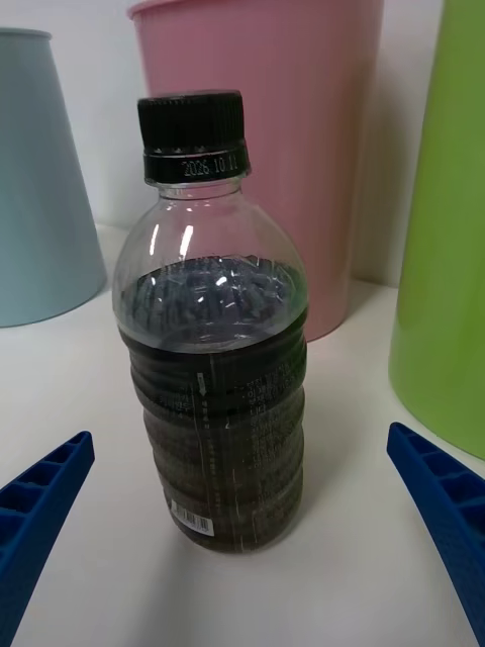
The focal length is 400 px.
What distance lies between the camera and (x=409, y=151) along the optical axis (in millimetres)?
323

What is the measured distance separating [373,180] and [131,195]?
0.328 m

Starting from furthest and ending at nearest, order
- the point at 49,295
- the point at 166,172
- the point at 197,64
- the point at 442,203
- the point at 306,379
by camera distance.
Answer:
the point at 49,295 → the point at 306,379 → the point at 197,64 → the point at 442,203 → the point at 166,172

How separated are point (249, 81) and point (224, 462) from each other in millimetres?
193

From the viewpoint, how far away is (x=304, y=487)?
208 millimetres

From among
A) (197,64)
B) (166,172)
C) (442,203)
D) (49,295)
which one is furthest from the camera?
(49,295)

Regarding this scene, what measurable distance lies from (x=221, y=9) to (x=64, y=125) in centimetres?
20.8

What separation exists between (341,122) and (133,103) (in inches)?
12.62

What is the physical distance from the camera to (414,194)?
208 millimetres

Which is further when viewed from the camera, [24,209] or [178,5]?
[24,209]

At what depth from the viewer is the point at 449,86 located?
164 millimetres

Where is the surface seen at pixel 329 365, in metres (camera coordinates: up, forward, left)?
(-0.028, 0.292, -0.067)

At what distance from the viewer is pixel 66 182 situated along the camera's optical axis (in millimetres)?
350

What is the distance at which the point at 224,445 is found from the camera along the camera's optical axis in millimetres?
136

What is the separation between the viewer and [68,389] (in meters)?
0.288

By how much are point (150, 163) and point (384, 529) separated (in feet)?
0.612

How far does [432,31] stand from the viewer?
0.279m

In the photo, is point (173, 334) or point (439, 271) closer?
point (173, 334)

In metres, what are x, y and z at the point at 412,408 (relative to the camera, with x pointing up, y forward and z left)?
(-0.050, 0.241, -0.106)

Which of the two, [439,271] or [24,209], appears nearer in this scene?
[439,271]

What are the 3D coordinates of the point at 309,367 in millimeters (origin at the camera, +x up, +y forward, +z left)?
(-30, 291, -52)

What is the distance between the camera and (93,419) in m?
0.261

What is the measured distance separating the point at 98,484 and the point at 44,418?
0.075m
